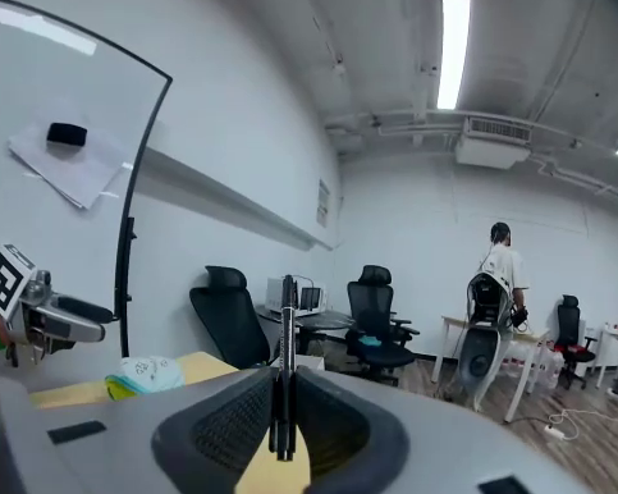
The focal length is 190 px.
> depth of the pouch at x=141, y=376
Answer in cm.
23.0 cm
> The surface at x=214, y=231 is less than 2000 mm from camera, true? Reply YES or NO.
YES
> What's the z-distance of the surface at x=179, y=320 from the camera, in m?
0.878 m
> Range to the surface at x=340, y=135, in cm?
268.4 cm
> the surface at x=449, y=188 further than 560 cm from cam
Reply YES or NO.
NO
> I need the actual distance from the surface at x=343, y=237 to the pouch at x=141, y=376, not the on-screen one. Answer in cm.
302.3 cm
